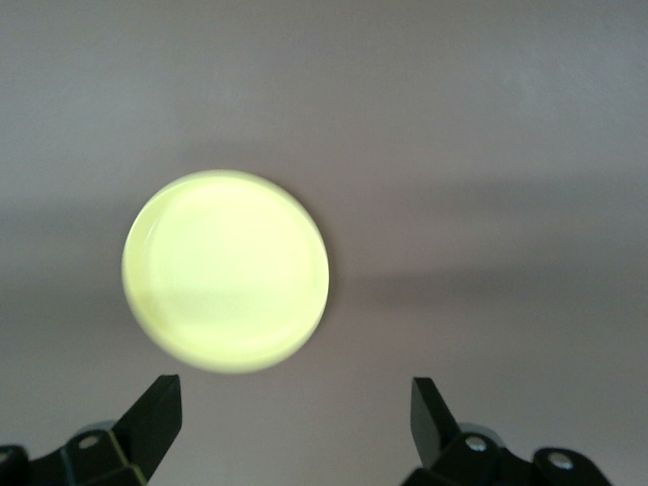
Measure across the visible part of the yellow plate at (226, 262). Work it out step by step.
Actual size: about 18.5 cm
Edge pixels: (123, 271), (328, 271)
Apparent size = 328 - 123 = 205 px
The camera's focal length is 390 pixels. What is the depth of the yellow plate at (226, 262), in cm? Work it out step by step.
Depth = focal length * actual size / apparent size = 390 * 18.5 / 205 = 35.2 cm
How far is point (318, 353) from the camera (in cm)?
38.6
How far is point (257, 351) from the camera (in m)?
0.38
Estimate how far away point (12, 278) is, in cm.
37.1
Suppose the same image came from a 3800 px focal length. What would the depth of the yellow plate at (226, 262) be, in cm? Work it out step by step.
Depth = focal length * actual size / apparent size = 3800 * 18.5 / 205 = 342.9 cm
